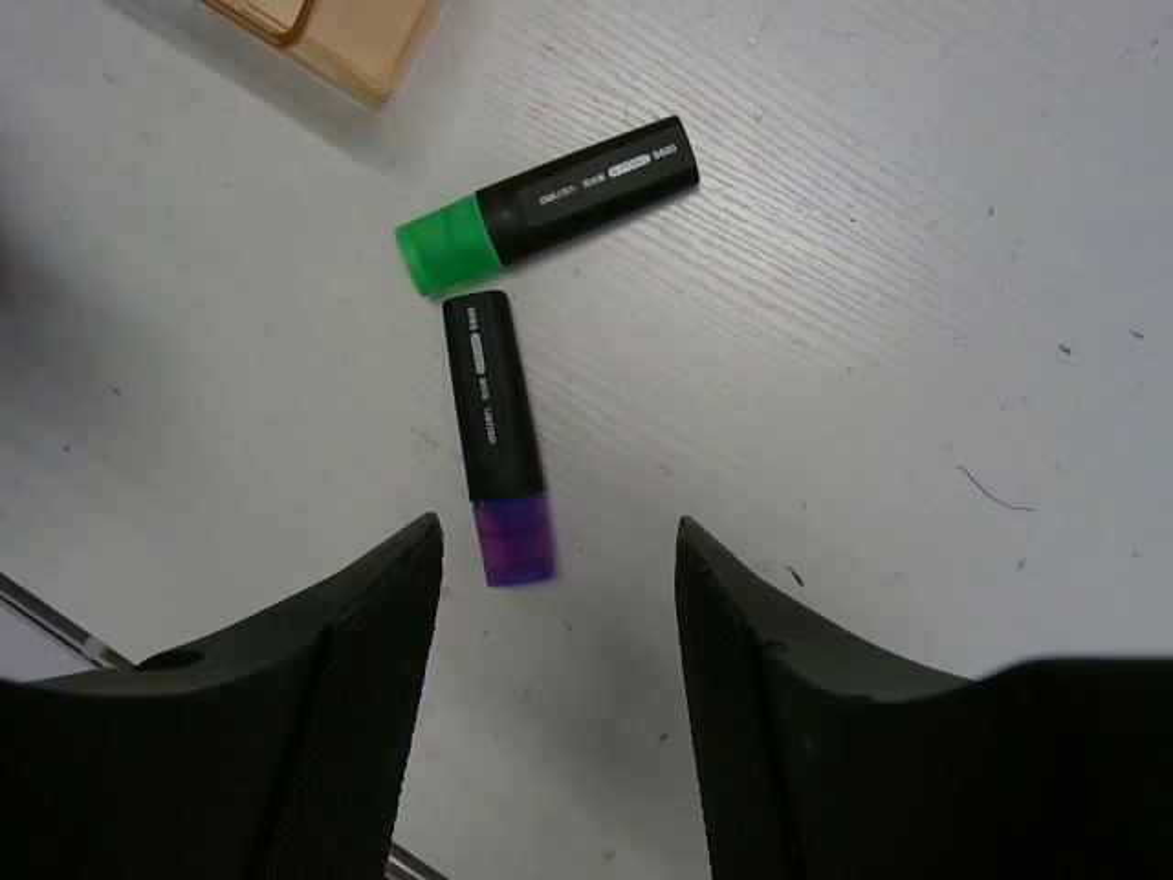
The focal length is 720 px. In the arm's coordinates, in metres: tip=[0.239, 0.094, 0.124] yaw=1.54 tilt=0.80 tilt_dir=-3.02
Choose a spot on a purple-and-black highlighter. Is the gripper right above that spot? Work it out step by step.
Purple-and-black highlighter: at (499, 440)
Going straight down, the gripper lands at: (617, 466)
Offset right in the image ~ -0.040 m
Offset up in the image ~ 0.010 m
Image right, in the arm's axes = (cos(yaw), sin(yaw)) = (cos(1.54), sin(1.54)) = (0.031, 1.000)
Image up, in the arm's axes = (-sin(yaw), cos(yaw)) = (-1.000, 0.031)
Move = offset right * image right + offset up * image up = -0.040 * (0.031, 1.000) + 0.010 * (-1.000, 0.031) = (-0.011, -0.040) m
New position = tip + move = (0.239, 0.094) + (-0.011, -0.040) = (0.228, 0.054) m
Length of the move = sqrt((-0.011)**2 + (-0.040)**2) = 0.041 m
Lined up (within 0.02 m)? 0.041 >= 0.02, so no
